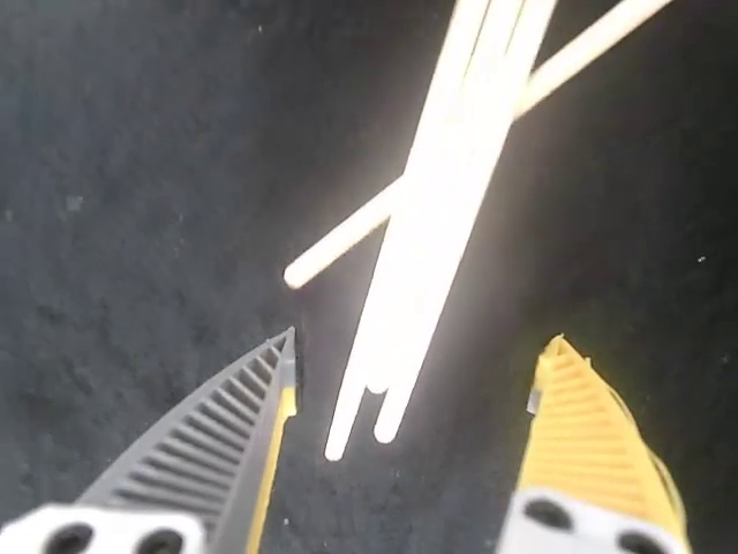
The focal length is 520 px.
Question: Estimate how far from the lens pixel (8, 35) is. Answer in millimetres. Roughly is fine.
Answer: Pixel (8, 35) sits about 147 mm away.

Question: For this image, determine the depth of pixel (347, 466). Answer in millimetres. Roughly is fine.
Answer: That's 167 mm.

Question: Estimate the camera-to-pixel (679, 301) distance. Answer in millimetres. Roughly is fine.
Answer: The camera is 149 mm from pixel (679, 301).

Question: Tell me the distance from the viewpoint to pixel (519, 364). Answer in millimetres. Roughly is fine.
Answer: Looks like 157 mm.

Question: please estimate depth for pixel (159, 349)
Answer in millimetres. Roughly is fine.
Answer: Roughly 165 mm from the viewpoint.

